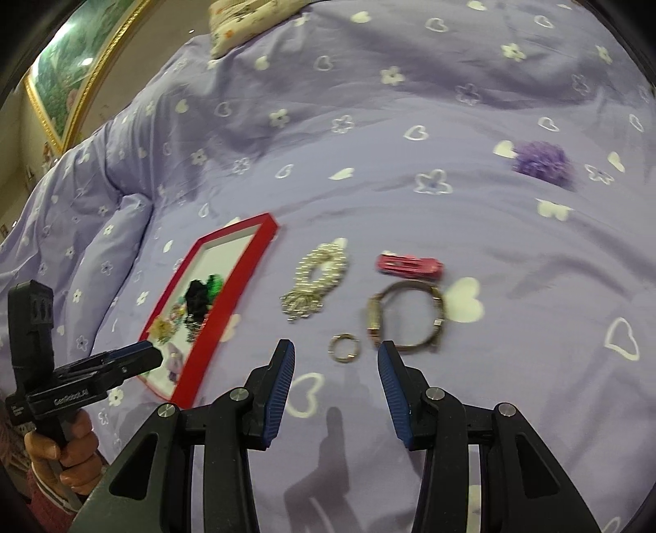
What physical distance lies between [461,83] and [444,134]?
5.00 inches

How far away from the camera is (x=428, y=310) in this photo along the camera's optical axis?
185 mm

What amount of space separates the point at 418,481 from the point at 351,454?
4.6 centimetres

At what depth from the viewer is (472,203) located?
222mm

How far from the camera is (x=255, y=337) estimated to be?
24.4 cm

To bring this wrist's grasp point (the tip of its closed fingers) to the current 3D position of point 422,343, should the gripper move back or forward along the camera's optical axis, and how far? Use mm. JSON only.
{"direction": "forward", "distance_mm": 36}

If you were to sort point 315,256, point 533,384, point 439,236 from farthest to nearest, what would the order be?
point 315,256
point 439,236
point 533,384

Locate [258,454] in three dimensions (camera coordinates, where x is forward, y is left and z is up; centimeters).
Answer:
(15.1, 5.6, -12.9)

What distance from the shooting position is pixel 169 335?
32.9 cm

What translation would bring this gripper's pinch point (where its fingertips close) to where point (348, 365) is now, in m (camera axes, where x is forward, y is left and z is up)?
(0.054, -0.010, -0.026)

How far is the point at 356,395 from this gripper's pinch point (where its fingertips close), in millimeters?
56

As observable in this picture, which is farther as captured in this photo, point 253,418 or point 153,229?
point 153,229

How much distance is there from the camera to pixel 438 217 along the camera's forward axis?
0.232 m

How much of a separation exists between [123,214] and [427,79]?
93.5 cm

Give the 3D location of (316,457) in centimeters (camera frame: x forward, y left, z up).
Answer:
(13.7, 1.1, -11.6)

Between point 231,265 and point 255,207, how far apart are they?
0.430ft

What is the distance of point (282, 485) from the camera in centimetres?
12.8

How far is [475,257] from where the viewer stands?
18.8 centimetres

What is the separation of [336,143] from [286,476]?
18.44 inches

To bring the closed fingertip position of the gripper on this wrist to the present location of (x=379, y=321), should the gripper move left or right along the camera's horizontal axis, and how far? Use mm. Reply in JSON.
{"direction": "right", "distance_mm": 35}

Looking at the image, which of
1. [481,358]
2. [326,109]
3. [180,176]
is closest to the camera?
[481,358]

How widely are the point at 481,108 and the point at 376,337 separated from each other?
411mm

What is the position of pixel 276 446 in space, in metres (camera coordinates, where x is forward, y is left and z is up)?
(0.153, 0.042, -0.120)

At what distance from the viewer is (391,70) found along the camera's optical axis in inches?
13.14

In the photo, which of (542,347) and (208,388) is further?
(208,388)

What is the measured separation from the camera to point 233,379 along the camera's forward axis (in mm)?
219

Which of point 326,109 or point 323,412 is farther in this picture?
point 326,109
